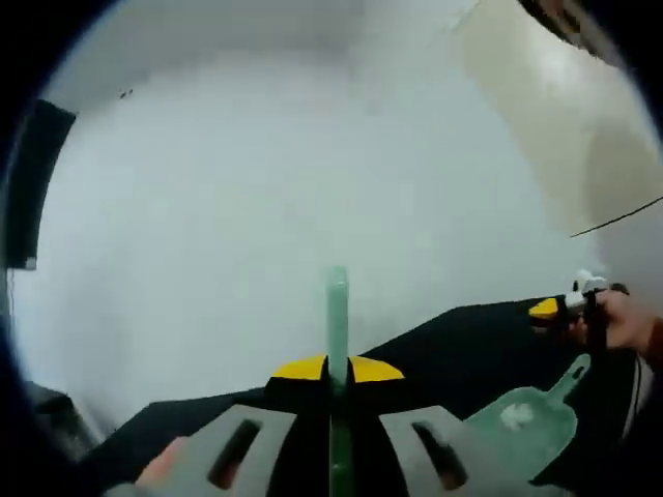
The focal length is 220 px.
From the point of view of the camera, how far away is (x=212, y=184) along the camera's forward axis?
0.596 meters

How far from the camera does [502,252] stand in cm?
55.5

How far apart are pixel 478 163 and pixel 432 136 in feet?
0.725

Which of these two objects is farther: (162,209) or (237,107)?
(237,107)

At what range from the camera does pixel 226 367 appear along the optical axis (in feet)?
1.689

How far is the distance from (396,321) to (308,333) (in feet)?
0.985

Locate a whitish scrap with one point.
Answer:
(515, 415)

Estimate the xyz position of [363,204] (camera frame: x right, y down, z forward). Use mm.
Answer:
(85, -177, 744)

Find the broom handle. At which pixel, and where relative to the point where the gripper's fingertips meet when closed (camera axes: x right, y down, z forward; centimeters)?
[338,342], offset (0.2, -1.2, -3.3)

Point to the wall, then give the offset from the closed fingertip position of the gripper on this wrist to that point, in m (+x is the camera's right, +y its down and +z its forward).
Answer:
(259, 207), offset (-0.240, -0.198, 0.508)

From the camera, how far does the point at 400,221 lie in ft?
2.565

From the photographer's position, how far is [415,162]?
807 mm

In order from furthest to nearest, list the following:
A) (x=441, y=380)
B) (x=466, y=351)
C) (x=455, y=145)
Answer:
(x=455, y=145) > (x=466, y=351) > (x=441, y=380)

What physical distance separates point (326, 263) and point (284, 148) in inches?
17.12

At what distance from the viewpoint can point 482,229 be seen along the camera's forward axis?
2.014ft

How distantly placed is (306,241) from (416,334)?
0.464 m

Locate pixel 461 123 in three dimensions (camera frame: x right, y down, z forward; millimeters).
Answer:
(409, -439, 546)

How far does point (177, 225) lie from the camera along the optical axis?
538 mm

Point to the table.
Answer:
(456, 337)

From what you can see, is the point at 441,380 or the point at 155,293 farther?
the point at 155,293

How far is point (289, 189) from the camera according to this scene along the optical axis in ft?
2.208
